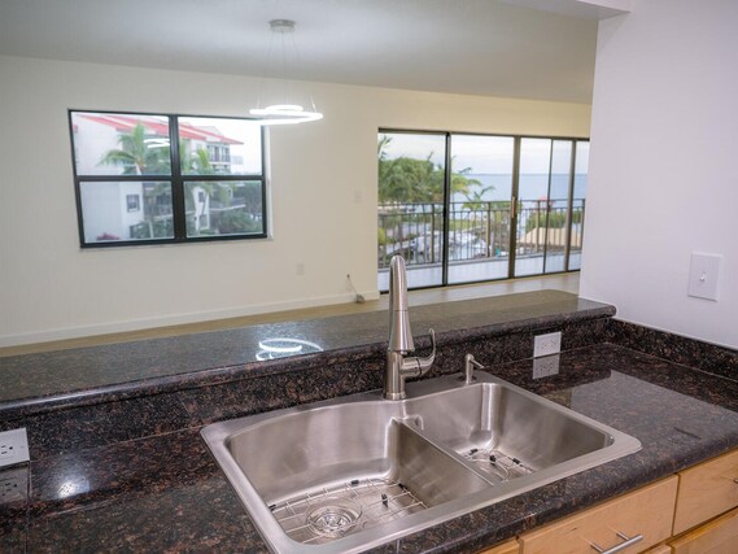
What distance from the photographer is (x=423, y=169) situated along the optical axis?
22.8ft

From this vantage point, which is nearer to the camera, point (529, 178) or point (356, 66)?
point (356, 66)

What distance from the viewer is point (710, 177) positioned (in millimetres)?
1562

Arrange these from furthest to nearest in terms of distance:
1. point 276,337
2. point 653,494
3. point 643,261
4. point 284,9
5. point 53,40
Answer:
1. point 53,40
2. point 284,9
3. point 643,261
4. point 276,337
5. point 653,494

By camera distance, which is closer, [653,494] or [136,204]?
[653,494]

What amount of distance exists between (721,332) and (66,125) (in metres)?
5.15

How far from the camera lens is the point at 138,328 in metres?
5.32

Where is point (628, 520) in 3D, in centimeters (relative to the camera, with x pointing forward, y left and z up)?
(106, -50, -47)

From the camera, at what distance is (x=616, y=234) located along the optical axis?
1861 mm

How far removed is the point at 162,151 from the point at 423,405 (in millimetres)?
4756

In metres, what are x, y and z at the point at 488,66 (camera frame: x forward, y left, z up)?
(5.08, -1.10, 1.94)

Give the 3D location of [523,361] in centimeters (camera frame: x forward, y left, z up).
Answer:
(172, -48, -26)

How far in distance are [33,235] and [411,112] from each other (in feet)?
13.7

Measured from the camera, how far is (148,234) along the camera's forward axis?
5.37 meters

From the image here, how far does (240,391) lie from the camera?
1.28 meters

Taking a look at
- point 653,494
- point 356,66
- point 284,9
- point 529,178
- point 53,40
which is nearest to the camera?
point 653,494

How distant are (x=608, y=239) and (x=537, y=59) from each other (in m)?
3.39

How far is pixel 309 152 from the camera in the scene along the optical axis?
5955 mm

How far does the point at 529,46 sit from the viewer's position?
14.0 feet

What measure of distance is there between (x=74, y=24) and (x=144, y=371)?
11.0 feet

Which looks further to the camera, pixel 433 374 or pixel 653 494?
pixel 433 374

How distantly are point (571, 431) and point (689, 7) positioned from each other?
1.25 m

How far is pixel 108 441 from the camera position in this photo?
1.16 metres
